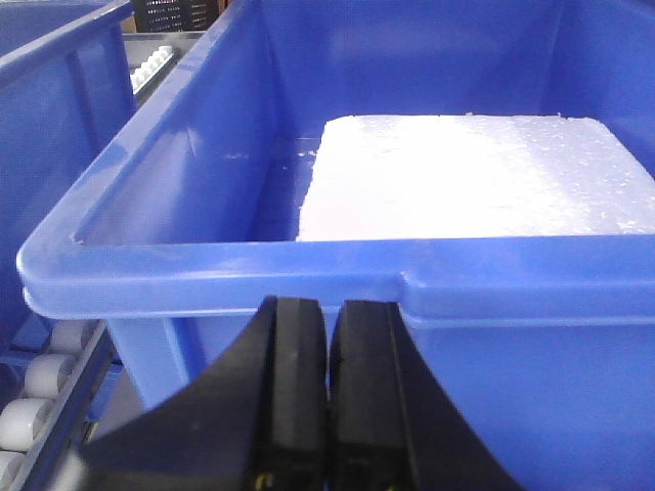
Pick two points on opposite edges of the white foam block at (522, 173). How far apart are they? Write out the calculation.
Actual size ≈ 24.0 cm
Edge pixels: (312, 179), (645, 171)
Size in the image = √((645 − 312)² + (179 − 171)²) = 333 px
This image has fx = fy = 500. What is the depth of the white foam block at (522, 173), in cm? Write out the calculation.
Distance = focal length × actual size / size in the image = 500 × 24.0 / 333 = 36.0 cm
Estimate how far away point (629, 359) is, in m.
0.17
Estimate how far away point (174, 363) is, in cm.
17.8
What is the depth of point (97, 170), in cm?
19.5
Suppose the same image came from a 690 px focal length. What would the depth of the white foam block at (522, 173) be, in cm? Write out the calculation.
Distance = focal length × actual size / size in the image = 690 × 24.0 / 333 = 49.7 cm
